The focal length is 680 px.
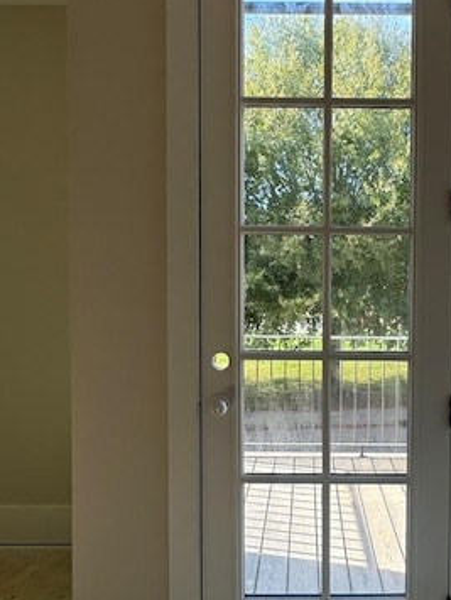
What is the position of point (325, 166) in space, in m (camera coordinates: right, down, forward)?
(0.30, -0.39, 1.97)

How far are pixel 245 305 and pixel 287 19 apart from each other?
0.84 m

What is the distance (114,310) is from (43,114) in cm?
151

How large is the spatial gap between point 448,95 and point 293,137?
466 millimetres

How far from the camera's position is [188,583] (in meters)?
2.07

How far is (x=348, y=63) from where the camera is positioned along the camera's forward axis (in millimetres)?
1936

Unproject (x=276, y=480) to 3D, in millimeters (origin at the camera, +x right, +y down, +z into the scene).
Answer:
(160, 535, 2049)

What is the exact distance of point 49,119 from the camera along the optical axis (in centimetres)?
319

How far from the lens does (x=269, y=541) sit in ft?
6.80

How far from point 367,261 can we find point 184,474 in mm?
824

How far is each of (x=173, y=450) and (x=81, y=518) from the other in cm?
34

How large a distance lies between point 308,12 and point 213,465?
4.44 feet

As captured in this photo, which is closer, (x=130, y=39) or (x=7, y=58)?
(x=130, y=39)

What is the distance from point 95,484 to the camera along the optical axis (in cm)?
210

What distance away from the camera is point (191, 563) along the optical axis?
2062 millimetres

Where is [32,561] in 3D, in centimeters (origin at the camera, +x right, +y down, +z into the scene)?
(-81, 113, 312)

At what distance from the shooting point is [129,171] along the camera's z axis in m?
2.02

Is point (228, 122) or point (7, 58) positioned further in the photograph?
point (7, 58)

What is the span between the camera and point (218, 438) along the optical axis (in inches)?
80.9

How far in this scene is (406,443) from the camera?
6.57ft
